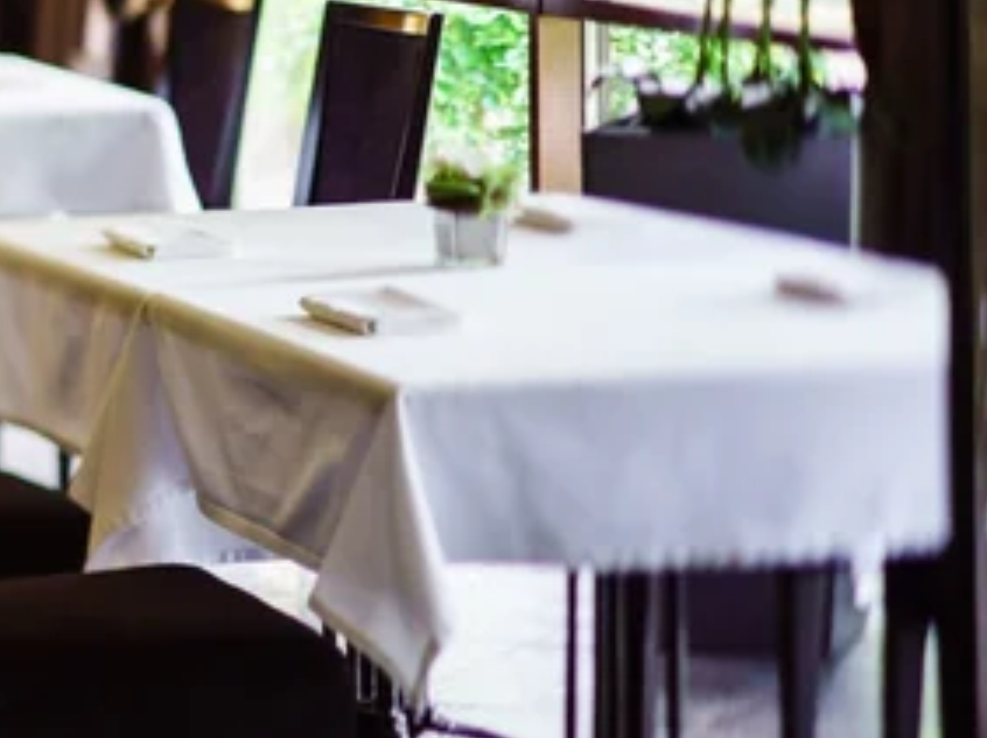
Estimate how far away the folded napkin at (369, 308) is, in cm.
304.9
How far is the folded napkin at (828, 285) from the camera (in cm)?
294.6
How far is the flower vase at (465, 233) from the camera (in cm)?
336.7
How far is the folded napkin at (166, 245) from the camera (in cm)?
361.5
